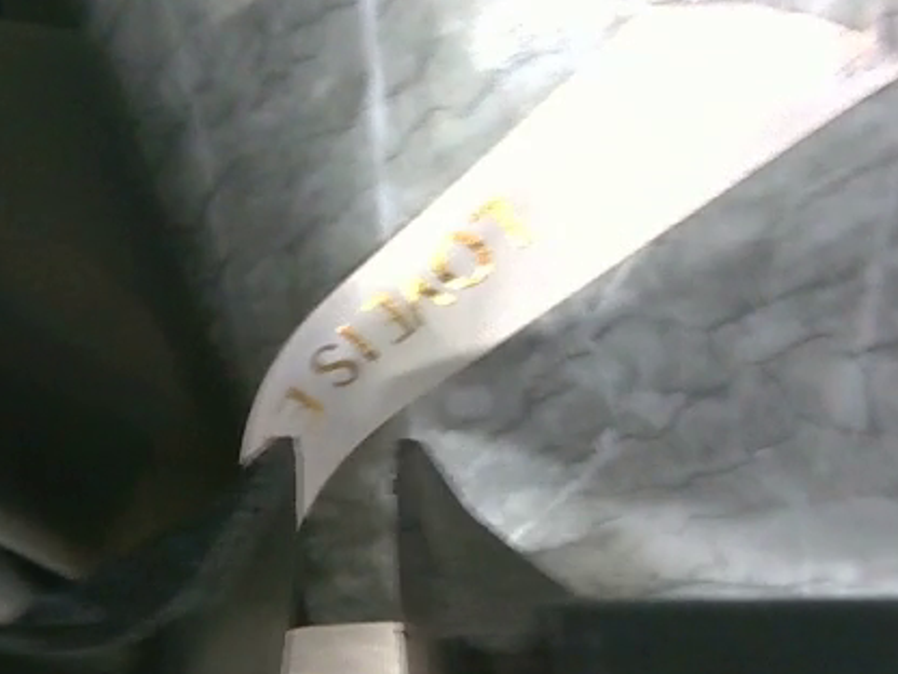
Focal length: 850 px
Operator: In the direction the gripper is pointing, how far off is the cream ribbon strip at <696, 91>, in cm? Answer in JSON.
Robot: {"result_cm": 1.7}
Operator: Relative to where the hand is now, is the cream ribbon strip at <696, 91> left or right? Answer in JSON.
Robot: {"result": "right"}
